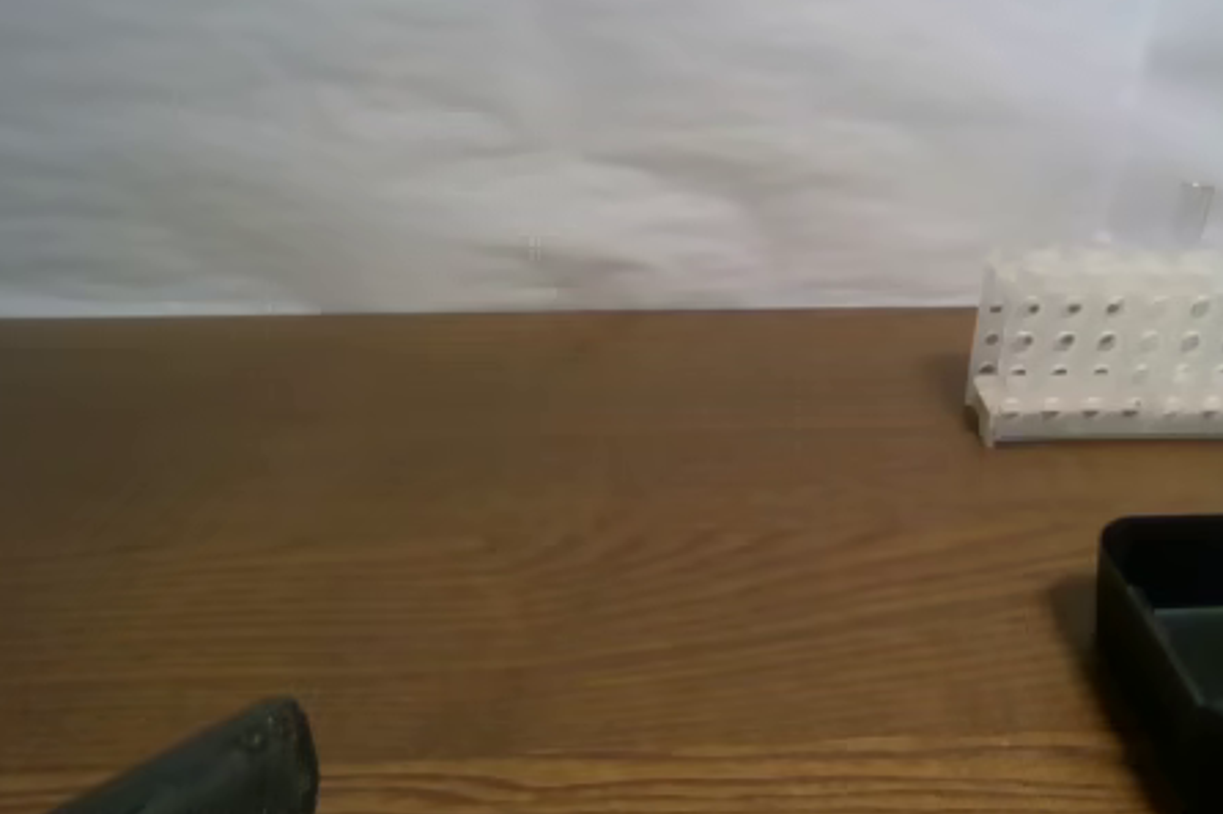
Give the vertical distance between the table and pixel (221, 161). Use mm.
109 millimetres

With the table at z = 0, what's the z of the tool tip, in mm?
176 millimetres

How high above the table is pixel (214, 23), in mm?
192 millimetres

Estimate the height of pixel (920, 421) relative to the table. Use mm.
0 millimetres

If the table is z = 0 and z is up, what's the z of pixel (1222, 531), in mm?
41 millimetres

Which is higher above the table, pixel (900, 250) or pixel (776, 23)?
Pixel (776, 23)

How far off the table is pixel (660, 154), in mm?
111 millimetres

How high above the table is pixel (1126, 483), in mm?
0 millimetres

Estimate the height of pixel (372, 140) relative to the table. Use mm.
122 millimetres

